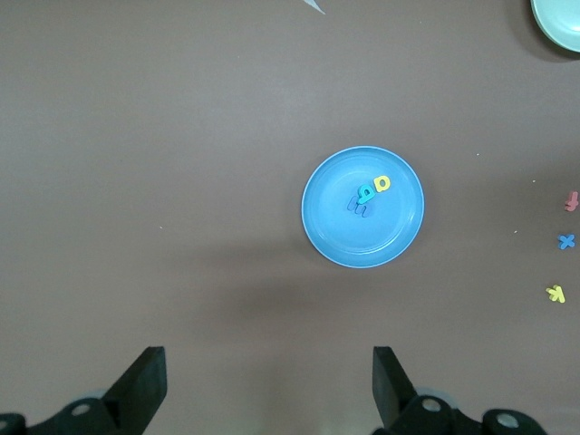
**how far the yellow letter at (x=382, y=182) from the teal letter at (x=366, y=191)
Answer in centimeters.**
Going straight from the yellow letter at (x=382, y=182) to the teal letter at (x=366, y=191) covers 3.0 cm.

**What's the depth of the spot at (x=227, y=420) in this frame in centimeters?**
The spot at (x=227, y=420) lies at roughly 64.7 cm from the camera.

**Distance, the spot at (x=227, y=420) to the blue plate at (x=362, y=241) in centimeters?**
Measured in 3D, the distance from the spot at (x=227, y=420) to the blue plate at (x=362, y=241) is 41.5 cm.

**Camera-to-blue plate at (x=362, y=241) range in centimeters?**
In this image, the depth of the blue plate at (x=362, y=241) is roughly 58.7 cm.

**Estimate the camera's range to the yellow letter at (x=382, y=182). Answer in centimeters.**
The yellow letter at (x=382, y=182) is at a depth of 57.0 cm.

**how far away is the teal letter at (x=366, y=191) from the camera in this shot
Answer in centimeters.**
The distance from the camera to the teal letter at (x=366, y=191) is 57.3 cm.

